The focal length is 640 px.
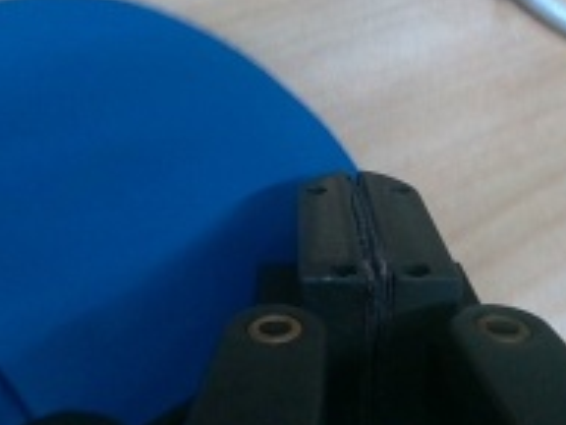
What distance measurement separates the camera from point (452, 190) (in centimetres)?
14.3

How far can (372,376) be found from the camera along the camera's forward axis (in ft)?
0.271

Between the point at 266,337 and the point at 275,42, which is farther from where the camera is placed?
the point at 275,42

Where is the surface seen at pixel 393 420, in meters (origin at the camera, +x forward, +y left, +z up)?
(0.083, -0.014, -0.027)

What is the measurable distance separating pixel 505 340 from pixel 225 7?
0.346ft

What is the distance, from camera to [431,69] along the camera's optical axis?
0.150 metres

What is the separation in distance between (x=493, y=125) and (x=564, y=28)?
3.3 centimetres

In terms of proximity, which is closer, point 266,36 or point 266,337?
point 266,337

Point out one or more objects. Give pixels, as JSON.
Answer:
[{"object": "blue cap", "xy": [4, 208]}]

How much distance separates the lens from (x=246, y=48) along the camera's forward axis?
14.6 centimetres

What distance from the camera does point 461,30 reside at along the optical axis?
15.4cm

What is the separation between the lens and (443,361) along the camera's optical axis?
7.6 centimetres

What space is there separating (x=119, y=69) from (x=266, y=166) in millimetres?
33

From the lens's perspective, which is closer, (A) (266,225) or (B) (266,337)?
(B) (266,337)

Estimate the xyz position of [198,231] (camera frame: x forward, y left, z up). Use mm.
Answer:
(116, 15, -3)

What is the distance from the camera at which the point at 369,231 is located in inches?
3.69

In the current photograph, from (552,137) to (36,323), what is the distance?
11.8cm

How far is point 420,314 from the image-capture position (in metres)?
0.081
